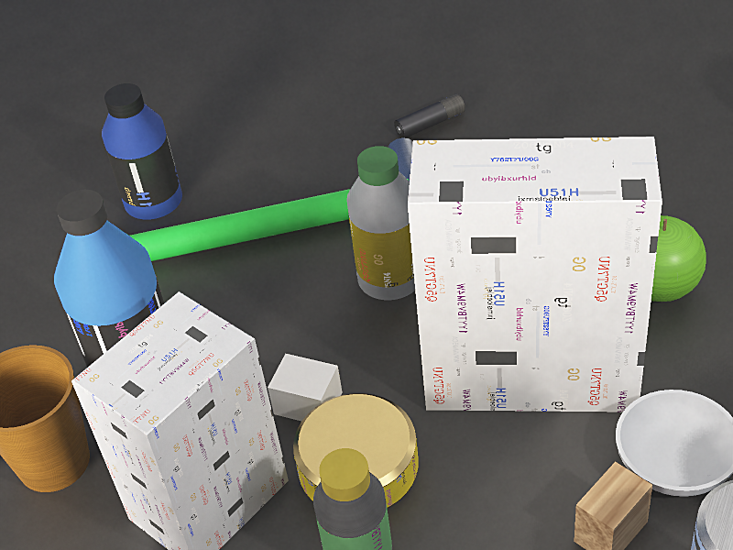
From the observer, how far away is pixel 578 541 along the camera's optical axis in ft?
2.65

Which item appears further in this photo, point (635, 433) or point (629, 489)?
point (635, 433)

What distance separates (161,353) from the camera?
0.75 metres

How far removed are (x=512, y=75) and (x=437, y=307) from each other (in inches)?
16.38

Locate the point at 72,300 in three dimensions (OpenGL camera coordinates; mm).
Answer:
(-194, -17, -813)

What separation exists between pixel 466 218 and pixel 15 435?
0.33m

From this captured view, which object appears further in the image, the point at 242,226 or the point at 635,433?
the point at 242,226

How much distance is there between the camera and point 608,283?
786 millimetres

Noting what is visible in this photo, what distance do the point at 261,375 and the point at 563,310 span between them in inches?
7.97

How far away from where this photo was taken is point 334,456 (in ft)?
2.46

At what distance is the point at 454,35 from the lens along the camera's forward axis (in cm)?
121.6

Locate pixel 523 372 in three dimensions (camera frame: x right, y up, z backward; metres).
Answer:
(0.110, -0.068, -0.858)

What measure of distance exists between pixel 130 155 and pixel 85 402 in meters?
0.32

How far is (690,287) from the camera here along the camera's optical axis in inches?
36.32

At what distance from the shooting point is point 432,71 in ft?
3.87

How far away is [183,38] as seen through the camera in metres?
1.25

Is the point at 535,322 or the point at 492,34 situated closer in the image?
the point at 535,322
